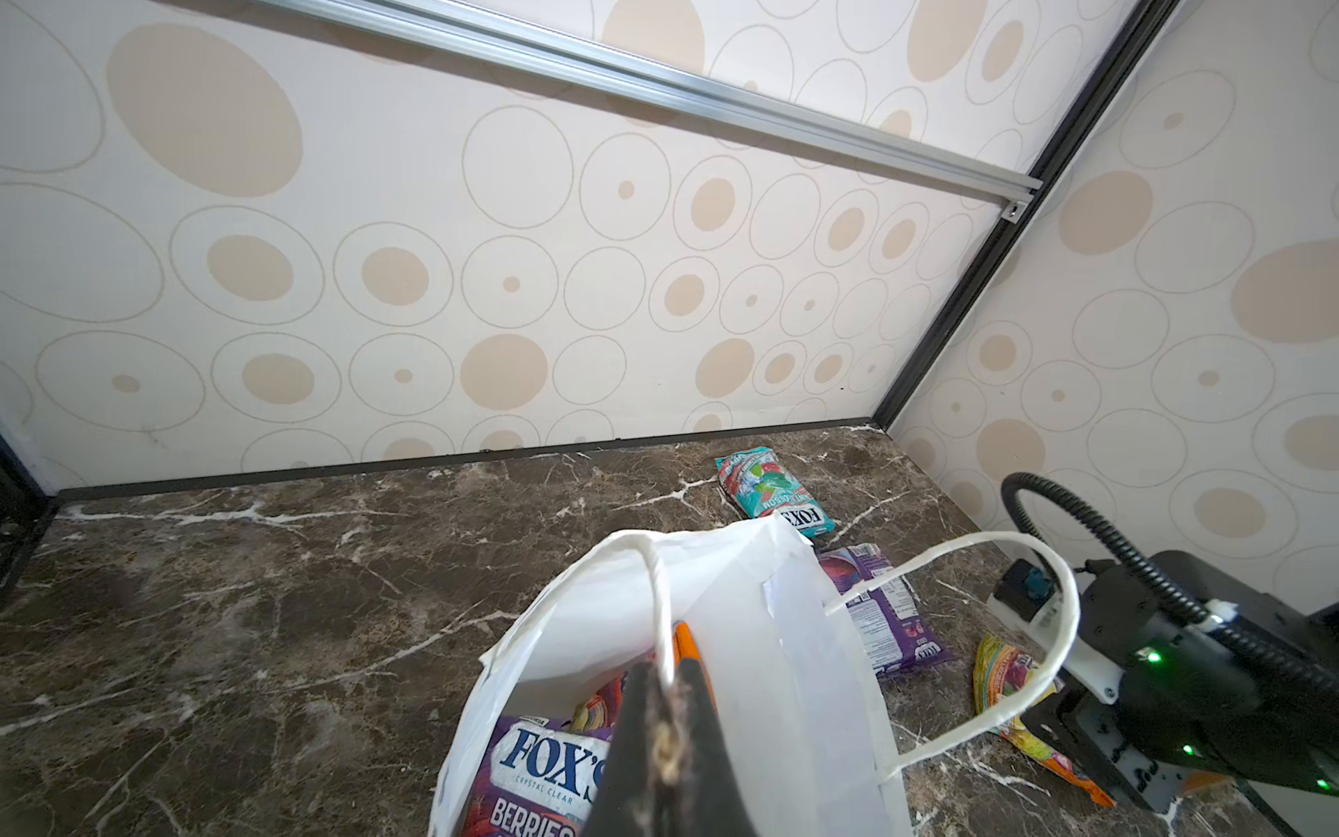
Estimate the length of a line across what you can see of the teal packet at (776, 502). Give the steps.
True size ≈ 14.2 cm
Edge pixels: (733, 453), (804, 535)
Size in the image = sqrt((804 - 733)^2 + (535 - 453)^2) = 108 px
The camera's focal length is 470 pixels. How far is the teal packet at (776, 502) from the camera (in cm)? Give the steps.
Distance from the camera = focal length * true size / size in the image = 470 * 14.2 / 108 = 61.8 cm
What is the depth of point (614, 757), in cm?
6.9
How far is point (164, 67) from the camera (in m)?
0.322
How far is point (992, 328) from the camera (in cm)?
80.8
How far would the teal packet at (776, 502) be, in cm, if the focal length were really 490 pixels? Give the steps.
Distance from the camera = focal length * true size / size in the image = 490 * 14.2 / 108 = 64.4 cm
